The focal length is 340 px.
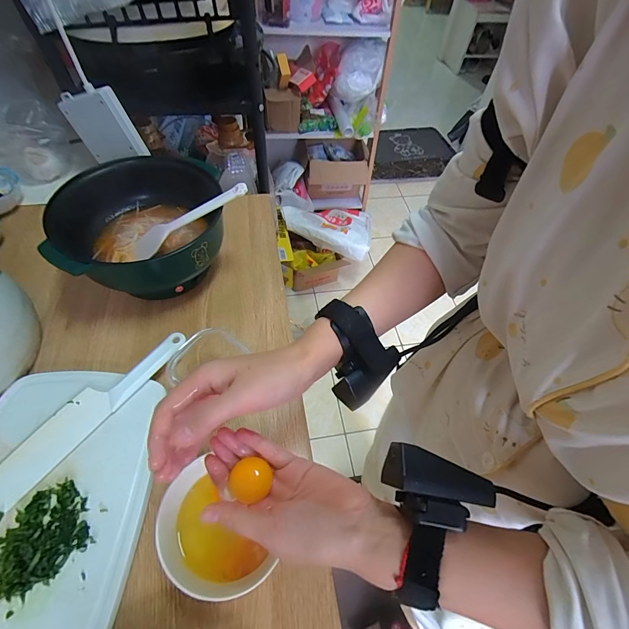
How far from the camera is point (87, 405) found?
1.337ft

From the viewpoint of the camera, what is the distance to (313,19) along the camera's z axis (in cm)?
117.2

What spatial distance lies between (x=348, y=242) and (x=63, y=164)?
89.3 cm

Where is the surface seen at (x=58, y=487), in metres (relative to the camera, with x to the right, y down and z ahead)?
(-0.268, 0.181, 0.361)

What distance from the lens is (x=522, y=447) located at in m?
0.29

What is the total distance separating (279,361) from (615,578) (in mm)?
238

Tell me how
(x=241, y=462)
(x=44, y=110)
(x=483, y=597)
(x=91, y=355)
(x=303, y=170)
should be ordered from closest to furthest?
1. (x=483, y=597)
2. (x=241, y=462)
3. (x=91, y=355)
4. (x=44, y=110)
5. (x=303, y=170)

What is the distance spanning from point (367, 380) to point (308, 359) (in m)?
0.06

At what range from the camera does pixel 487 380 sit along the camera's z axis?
1.047ft

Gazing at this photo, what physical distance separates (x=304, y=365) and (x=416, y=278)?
0.14 metres

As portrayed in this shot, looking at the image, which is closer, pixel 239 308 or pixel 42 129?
pixel 239 308

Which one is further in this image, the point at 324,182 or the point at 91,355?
the point at 324,182

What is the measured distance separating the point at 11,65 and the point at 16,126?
0.22 metres

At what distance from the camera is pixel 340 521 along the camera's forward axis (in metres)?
0.24

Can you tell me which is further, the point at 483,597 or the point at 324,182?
the point at 324,182

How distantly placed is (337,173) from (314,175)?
0.11m

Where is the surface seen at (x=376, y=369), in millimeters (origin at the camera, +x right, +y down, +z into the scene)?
(55, 49, 306)

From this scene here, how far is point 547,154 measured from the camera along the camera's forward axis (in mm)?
202

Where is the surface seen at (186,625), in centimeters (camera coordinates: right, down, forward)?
(-12.0, 29.0, 32.2)

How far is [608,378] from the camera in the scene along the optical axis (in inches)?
6.94

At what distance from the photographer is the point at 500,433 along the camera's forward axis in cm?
29.8

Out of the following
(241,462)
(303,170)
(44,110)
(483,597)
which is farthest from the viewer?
(303,170)

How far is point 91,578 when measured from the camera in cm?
32.3
